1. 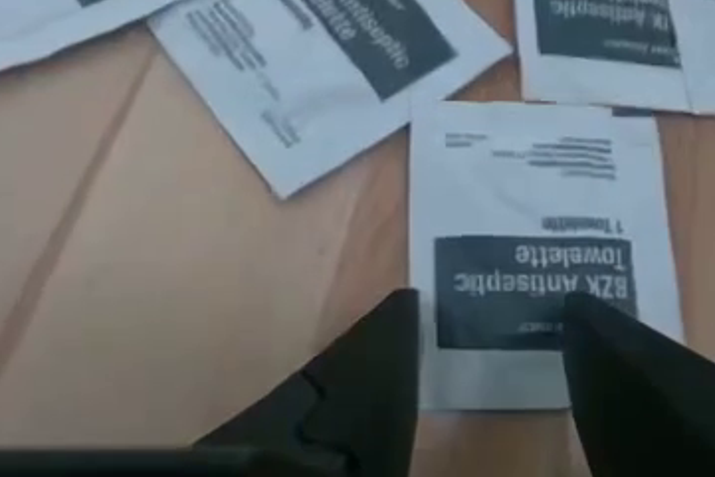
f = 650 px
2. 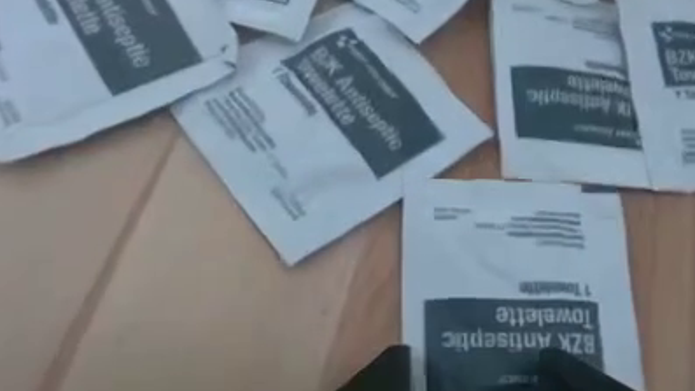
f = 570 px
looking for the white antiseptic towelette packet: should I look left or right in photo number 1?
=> right
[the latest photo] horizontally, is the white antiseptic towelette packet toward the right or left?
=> right
